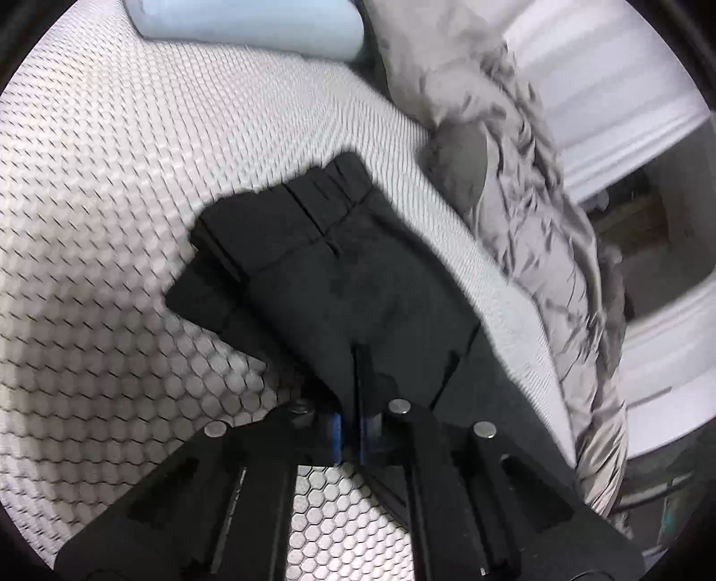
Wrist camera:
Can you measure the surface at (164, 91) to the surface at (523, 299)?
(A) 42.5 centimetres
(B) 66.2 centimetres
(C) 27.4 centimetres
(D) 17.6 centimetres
(B)
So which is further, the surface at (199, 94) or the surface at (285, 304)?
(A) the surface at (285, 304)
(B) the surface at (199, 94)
(B)
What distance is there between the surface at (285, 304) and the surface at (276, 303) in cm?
0.4 centimetres
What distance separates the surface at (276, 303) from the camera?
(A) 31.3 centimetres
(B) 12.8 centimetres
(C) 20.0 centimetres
(B)
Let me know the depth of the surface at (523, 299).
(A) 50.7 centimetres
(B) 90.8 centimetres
(A)
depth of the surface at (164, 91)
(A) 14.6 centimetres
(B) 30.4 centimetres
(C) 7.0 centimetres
(A)
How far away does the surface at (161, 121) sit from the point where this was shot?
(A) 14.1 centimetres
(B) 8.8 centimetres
(A)
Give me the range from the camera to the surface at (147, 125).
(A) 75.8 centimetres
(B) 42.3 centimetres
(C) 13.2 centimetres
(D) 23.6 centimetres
(C)
